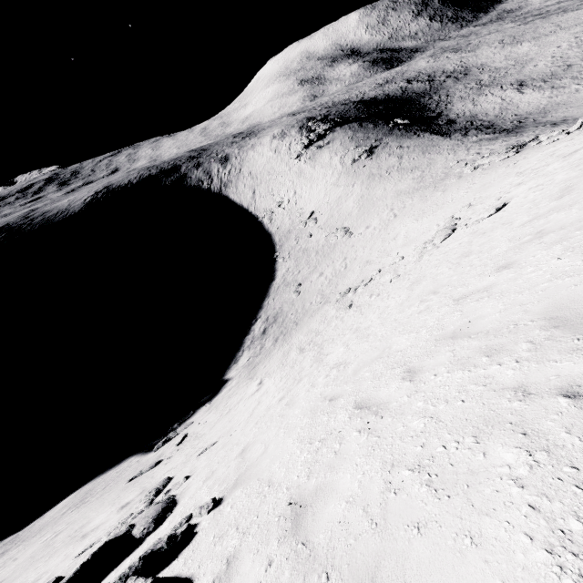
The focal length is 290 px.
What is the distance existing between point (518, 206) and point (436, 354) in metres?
10.4

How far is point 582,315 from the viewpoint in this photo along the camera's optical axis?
3.51 meters

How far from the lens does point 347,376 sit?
8.41 meters

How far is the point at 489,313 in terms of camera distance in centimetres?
546

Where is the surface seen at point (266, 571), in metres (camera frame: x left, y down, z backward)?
(0.28, 3.11, -3.24)

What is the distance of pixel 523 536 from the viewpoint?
6.30ft

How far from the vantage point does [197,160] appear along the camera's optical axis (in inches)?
2761

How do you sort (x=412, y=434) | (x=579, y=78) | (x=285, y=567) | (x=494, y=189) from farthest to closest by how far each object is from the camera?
(x=579, y=78) > (x=494, y=189) > (x=412, y=434) > (x=285, y=567)

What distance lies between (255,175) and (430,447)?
63.5 m

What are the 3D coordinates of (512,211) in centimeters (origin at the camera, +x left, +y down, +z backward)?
(-902, -326, -1191)

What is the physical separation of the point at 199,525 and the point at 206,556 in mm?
1451

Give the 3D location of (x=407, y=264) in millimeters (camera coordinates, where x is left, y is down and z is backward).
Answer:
(-7770, -1798, -19500)

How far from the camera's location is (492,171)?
23.9 meters

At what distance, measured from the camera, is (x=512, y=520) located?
6.64 ft

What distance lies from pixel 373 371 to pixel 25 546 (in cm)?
1679

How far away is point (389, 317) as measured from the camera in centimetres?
1174

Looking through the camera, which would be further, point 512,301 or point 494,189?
point 494,189

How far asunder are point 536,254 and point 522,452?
18.8 ft

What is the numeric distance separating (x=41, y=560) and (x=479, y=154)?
43556 millimetres

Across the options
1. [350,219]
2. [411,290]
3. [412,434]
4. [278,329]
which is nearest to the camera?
[412,434]

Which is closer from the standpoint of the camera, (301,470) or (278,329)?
(301,470)

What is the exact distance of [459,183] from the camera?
1070 inches

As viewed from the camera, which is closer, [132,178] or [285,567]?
[285,567]
